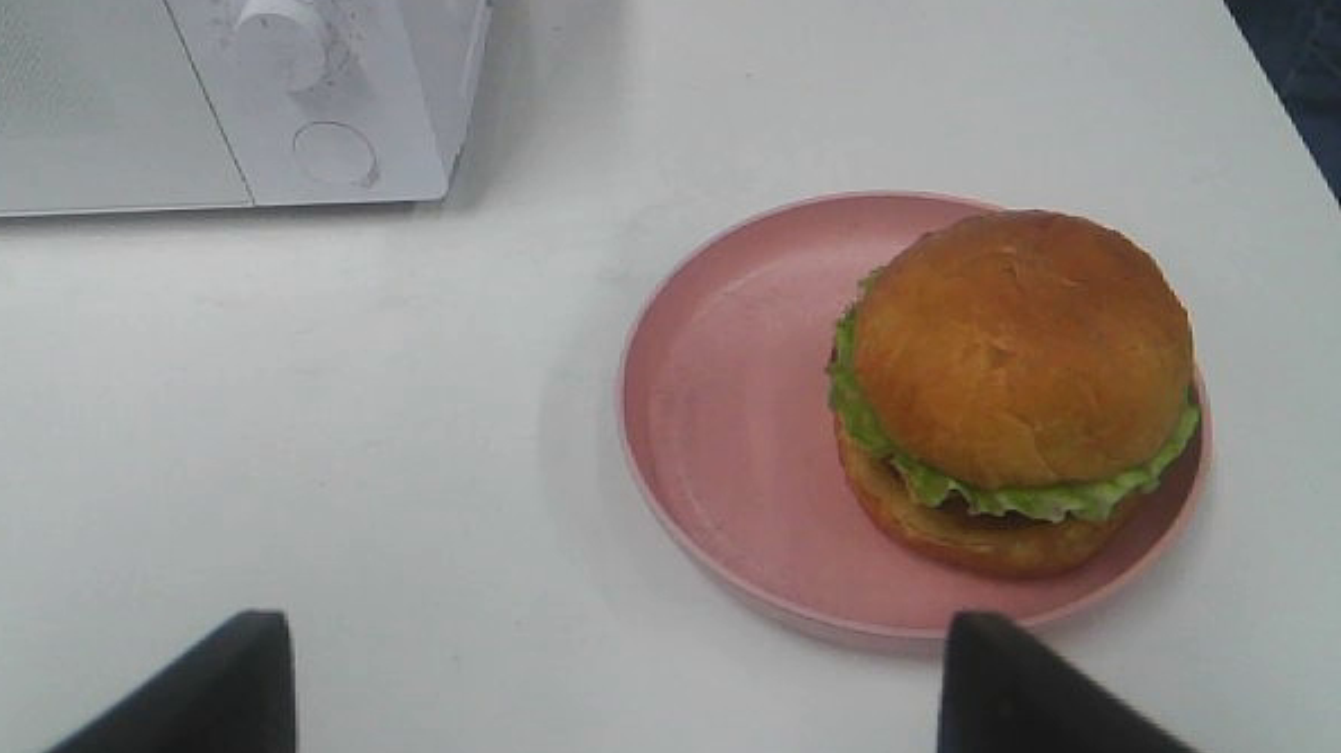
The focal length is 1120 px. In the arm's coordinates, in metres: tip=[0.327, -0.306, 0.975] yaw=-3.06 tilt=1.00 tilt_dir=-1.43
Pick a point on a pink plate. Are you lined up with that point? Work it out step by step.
Pink plate: at (733, 393)
Spot straight below the gripper: below the image
Error right in the image: about 0.031 m
Error up in the image: about 0.221 m
Image right, in the arm's axes = (cos(yaw), sin(yaw)) = (cos(-3.06), sin(-3.06)) = (-0.997, -0.082)
Image up, in the arm's axes = (-sin(yaw), cos(yaw)) = (0.082, -0.997)
Move = error right * image right + error up * image up = 0.031 * (-0.997, -0.082) + 0.221 * (0.082, -0.997) = (-0.013, -0.223) m
Goal = tip + move = (0.327, -0.306) + (-0.013, -0.223) = (0.314, -0.529) m
Length of the move = sqrt((-0.013)^2 + (-0.223)^2) = 0.223 m
Lined up (within 0.02 m)? 0.223 >= 0.02, so no
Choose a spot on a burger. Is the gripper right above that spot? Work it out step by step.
Burger: at (1017, 393)
Spot straight below the gripper: below the image
Error right in the image: about 0.107 m
Error up in the image: about 0.149 m
Image right, in the arm's axes = (cos(yaw), sin(yaw)) = (cos(-3.06), sin(-3.06)) = (-0.997, -0.082)
Image up, in the arm's axes = (-sin(yaw), cos(yaw)) = (0.082, -0.997)
Move = error right * image right + error up * image up = 0.107 * (-0.997, -0.082) + 0.149 * (0.082, -0.997) = (-0.094, -0.157) m
Goal = tip + move = (0.327, -0.306) + (-0.094, -0.157) = (0.233, -0.463) m
Length of the move = sqrt((-0.094)^2 + (-0.157)^2) = 0.183 m
Lined up (within 0.02 m)? 0.183 >= 0.02, so no
